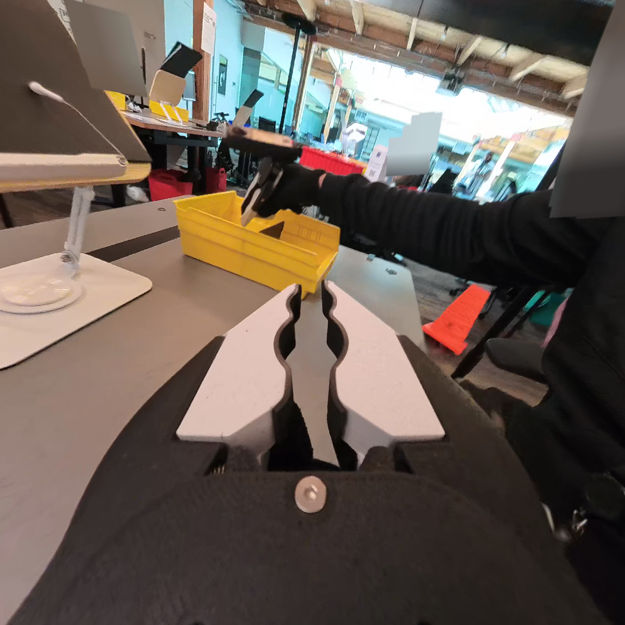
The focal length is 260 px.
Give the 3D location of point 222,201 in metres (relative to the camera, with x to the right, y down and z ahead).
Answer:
(-0.205, -0.253, 0.600)

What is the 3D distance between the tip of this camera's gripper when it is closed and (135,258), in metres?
0.467

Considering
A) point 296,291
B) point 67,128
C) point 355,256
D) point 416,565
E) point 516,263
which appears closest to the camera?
point 416,565

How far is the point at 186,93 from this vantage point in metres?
3.456

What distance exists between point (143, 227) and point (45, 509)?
0.551 meters

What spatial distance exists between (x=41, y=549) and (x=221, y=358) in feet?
0.736

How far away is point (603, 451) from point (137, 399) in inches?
17.93

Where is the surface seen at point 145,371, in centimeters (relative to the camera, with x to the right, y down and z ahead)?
(-19.0, 6.8, 29.8)

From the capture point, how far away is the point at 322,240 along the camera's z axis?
637 mm

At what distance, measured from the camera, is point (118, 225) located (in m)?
0.564

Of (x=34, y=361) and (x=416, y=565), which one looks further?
(x=34, y=361)

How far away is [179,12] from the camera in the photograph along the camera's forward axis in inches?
191.91

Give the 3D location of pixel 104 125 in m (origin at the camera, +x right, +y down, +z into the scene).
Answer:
(-0.268, -0.241, 0.337)

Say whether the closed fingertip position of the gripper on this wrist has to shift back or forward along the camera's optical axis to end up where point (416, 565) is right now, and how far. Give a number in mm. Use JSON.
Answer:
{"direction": "back", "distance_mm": 111}

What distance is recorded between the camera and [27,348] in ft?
0.918

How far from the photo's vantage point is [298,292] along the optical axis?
12.4 centimetres

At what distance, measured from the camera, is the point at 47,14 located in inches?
12.64

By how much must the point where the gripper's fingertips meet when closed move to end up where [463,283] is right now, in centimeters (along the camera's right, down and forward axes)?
(176.2, -32.1, 291.2)

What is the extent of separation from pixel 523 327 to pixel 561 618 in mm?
3100

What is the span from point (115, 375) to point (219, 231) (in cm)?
29.1

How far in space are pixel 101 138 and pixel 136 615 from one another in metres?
0.455

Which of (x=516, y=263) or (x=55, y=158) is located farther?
(x=516, y=263)

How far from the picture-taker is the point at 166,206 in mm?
720

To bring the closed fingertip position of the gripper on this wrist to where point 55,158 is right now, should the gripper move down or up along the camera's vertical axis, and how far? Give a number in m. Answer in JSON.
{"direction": "up", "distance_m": 0.137}

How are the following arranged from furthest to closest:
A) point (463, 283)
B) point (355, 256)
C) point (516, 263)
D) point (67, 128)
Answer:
1. point (463, 283)
2. point (355, 256)
3. point (516, 263)
4. point (67, 128)

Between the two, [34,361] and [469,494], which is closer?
[469,494]

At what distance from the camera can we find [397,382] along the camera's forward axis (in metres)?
0.077
